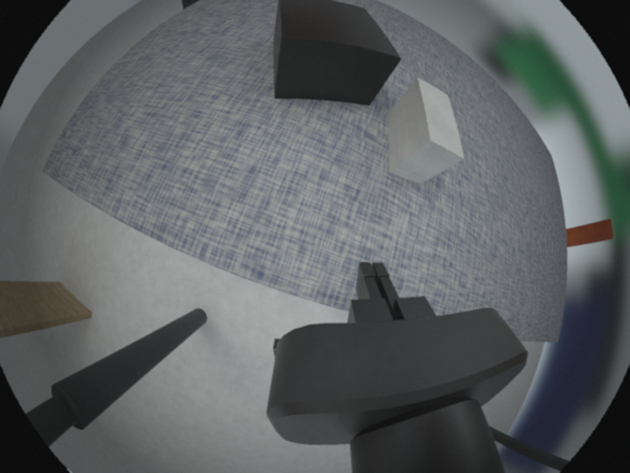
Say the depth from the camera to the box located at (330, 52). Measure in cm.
Maybe 16.8 cm.
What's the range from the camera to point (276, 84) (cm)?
Point (276, 84) sits about 20.9 cm away.
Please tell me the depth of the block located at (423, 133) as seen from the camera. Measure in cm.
Looks like 18.4 cm.
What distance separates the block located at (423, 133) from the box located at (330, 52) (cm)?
About 13.4 cm.
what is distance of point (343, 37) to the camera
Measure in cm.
Estimated at 15.7 cm.
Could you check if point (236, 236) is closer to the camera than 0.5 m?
yep
